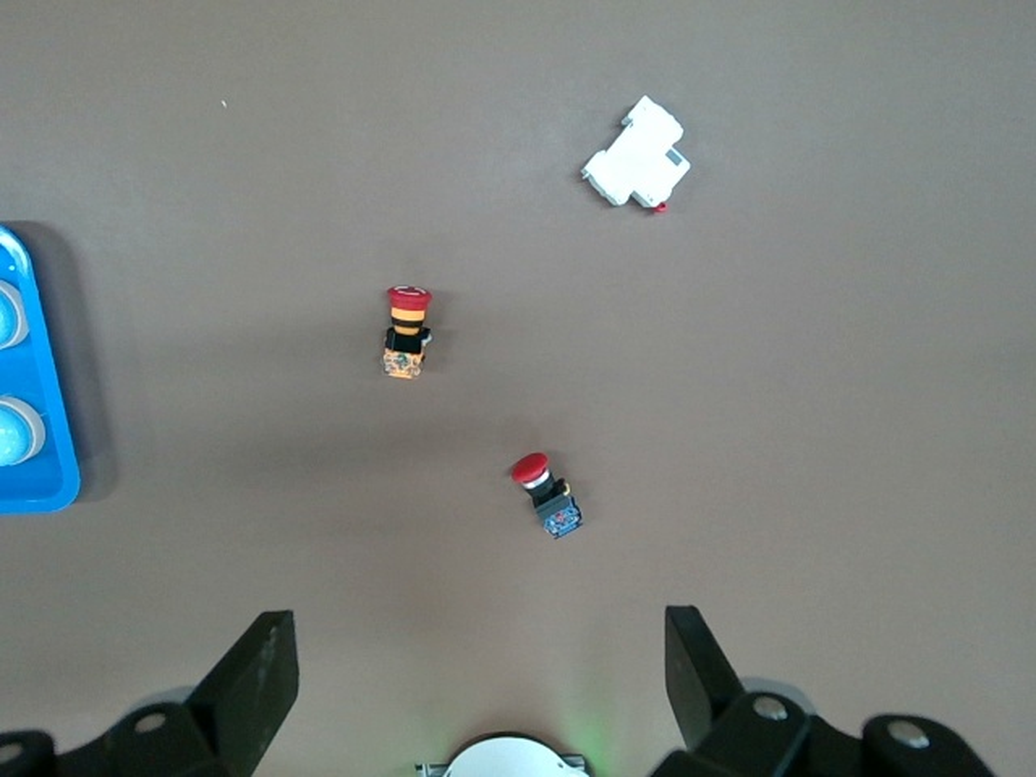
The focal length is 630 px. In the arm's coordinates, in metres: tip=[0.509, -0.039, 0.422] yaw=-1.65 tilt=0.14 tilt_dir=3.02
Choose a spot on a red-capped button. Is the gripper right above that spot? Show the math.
Red-capped button: at (534, 465)
Spot straight below the gripper: (507, 340)
Error right in the image ≈ 0.024 m
Error up in the image ≈ -0.114 m
Image right, in the arm's axes = (cos(yaw), sin(yaw)) = (cos(-1.65), sin(-1.65)) = (-0.079, -0.997)
Image up, in the arm's axes = (-sin(yaw), cos(yaw)) = (0.997, -0.079)
Move = error right * image right + error up * image up = 0.024 * (-0.079, -0.997) + (-0.114) * (0.997, -0.079) = (-0.116, -0.015) m
Target = tip + move = (0.509, -0.039) + (-0.116, -0.015) = (0.393, -0.054) m
Distance to move = sqrt((-0.116)^2 + (-0.015)^2) = 0.117 m
Lined up (within 0.02 m)? 0.117 >= 0.02, so no
